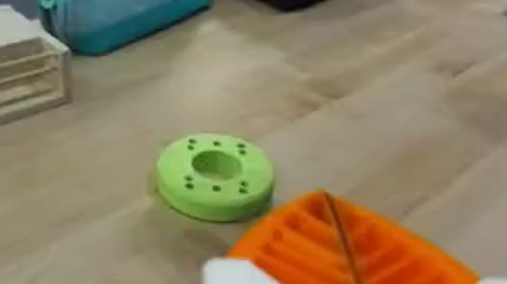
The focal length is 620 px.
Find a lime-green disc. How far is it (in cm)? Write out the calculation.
Location: (216, 170)
Edge pixels: (157, 177), (273, 177)
Size in pixels = 273 - 157 = 116 px
True size: about 8.5 cm
Distance from the camera = focal length * true size / size in pixels = 620 * 8.5 / 116 = 45.4 cm
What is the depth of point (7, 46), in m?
0.520
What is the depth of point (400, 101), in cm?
60.3
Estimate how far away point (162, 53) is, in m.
0.648
